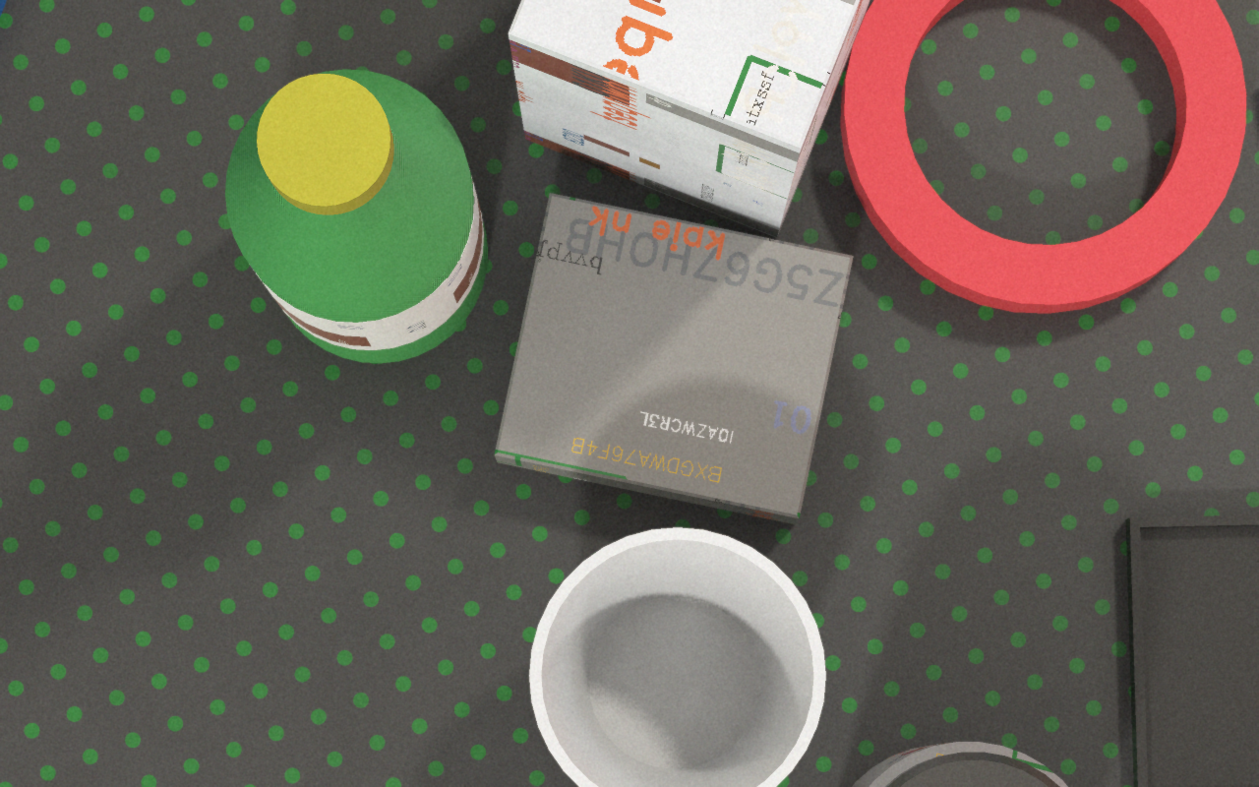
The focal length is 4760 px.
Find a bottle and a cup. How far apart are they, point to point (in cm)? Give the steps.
Bottle: pixel (359, 214), depth ≈ 109.7 cm
Cup: pixel (677, 666), depth ≈ 128.5 cm
Gap across the image ≈ 13.7 cm
Depth gap = 128.5 - 109.7 = 18.8 cm
Total distance = √(gap across the image² + depth gap²) = √(13.7² + 18.8²) = 23.3 cm
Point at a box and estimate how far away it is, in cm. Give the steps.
Pixel: (673, 358)
Opposite edges: (521, 327), (825, 390)
Size in the image = √((825 - 521)² + (390 - 327)²) = 310 px
True size ≈ 8.2 cm
Depth = focal length · true size / size in the image = 4760 · 8.2 / 310 = 125.9 cm
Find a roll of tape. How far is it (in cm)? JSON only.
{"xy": [1036, 268], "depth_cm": 127.4}
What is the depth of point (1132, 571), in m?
1.281
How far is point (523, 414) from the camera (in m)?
1.264
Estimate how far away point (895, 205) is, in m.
1.276
